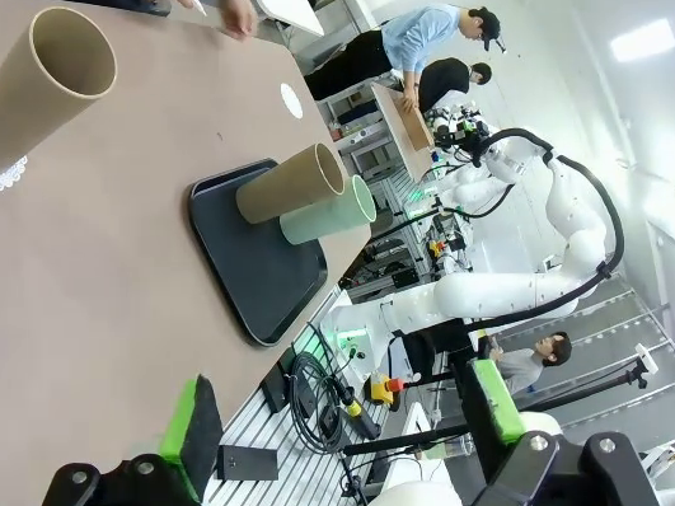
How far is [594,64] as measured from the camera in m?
3.653

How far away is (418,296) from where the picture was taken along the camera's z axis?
114.5cm

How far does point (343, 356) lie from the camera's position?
3.766 ft

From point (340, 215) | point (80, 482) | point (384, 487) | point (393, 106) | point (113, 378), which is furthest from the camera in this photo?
point (393, 106)

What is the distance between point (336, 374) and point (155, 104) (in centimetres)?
73.9

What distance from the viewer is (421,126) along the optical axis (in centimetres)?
270.8

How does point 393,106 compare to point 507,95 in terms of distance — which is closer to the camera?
point 393,106

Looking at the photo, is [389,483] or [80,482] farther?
[389,483]

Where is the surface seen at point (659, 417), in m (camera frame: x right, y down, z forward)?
(2.518, 1.287, 2.808)

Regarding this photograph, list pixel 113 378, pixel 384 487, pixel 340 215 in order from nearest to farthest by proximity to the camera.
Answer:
1. pixel 113 378
2. pixel 340 215
3. pixel 384 487

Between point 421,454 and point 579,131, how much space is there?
14.462 ft

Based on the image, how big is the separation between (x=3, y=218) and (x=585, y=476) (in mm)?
451

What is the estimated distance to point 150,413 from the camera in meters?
0.434

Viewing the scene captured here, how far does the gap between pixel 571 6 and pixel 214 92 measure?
4.241m

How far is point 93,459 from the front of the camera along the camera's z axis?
35.2cm

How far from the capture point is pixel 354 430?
1.131 m

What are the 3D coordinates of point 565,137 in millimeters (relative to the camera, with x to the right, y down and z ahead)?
(2489, -1228, 4490)

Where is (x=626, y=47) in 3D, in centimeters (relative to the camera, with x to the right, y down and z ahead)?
(240.3, -165.5, 300.0)

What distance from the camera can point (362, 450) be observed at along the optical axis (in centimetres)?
86.9

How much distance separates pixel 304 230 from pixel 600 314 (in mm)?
4610

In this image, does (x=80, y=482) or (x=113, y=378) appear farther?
(x=113, y=378)

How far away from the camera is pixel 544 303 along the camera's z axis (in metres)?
1.010

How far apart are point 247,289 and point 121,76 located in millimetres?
356
